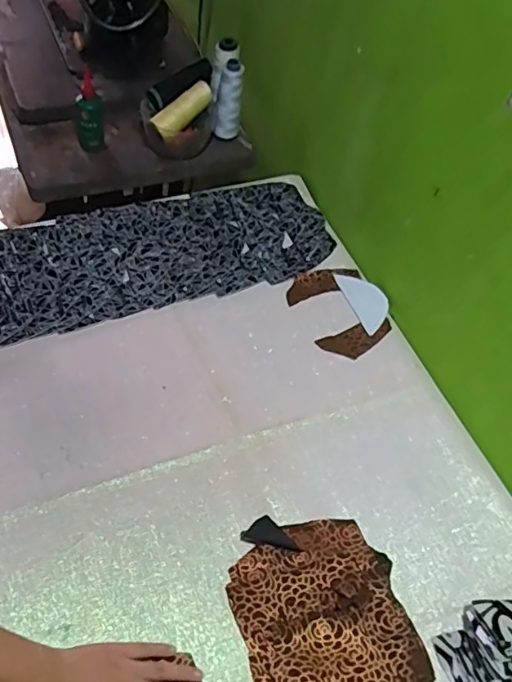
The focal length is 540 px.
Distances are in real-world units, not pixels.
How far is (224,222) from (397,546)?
0.529 m

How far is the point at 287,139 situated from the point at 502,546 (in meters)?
0.721

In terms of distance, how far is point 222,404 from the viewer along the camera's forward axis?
0.675 m

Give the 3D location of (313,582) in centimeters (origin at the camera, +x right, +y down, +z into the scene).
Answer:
(5.8, 24.4, 52.3)

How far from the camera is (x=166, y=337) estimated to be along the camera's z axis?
28.37 inches

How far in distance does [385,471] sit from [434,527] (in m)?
0.081

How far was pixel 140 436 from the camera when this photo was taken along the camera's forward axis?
0.627 m

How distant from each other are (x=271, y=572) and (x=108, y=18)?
927mm

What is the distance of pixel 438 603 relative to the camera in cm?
56.0

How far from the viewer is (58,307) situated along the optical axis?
2.367 ft

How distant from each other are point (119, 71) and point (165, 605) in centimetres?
95.0

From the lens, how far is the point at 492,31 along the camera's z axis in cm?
61.9

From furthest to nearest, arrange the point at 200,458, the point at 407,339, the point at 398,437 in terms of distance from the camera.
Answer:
1. the point at 407,339
2. the point at 398,437
3. the point at 200,458

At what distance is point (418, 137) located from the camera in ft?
2.393

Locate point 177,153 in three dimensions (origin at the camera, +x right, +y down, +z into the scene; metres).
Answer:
(-0.139, -0.306, 0.976)

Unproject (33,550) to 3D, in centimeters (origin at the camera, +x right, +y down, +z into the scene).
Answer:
(-23.5, 22.1, 51.9)

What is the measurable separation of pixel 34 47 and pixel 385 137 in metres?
0.727

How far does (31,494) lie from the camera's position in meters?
0.557

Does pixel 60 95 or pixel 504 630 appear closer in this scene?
pixel 504 630

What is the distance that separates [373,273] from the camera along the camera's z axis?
84.3cm

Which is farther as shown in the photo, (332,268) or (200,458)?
(332,268)

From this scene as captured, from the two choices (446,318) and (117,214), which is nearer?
(446,318)

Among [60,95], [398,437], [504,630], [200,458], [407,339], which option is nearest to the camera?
[504,630]
